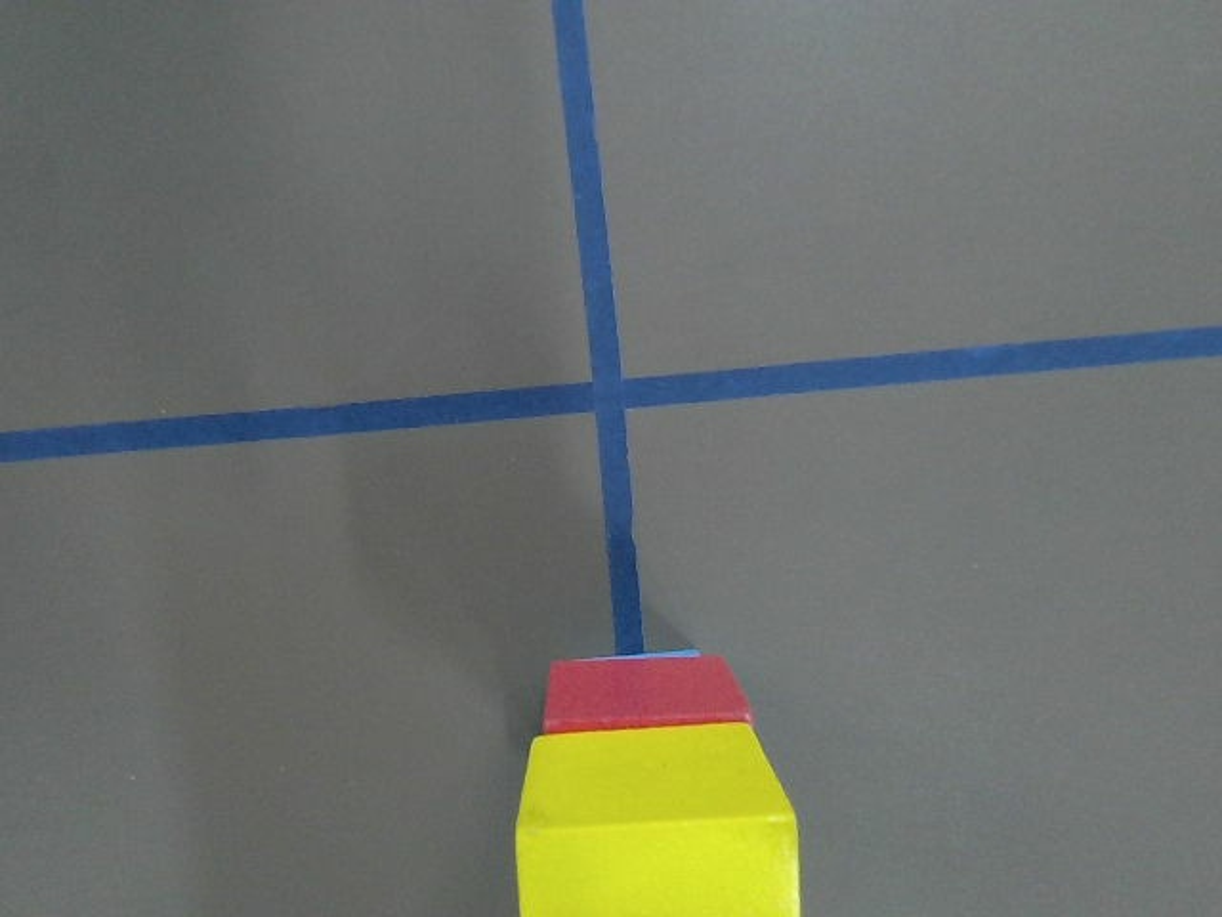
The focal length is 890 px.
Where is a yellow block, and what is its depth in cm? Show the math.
Location: (642, 822)
Edges: (518, 819), (795, 819)
Size in the image = 795 - 518 = 277 px
True size ≈ 5.8 cm
Distance = focal length · true size / size in the image = 890 · 5.8 / 277 = 18.6 cm
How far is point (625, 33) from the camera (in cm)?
28.8
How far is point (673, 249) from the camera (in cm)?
29.5
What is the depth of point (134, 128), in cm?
28.9
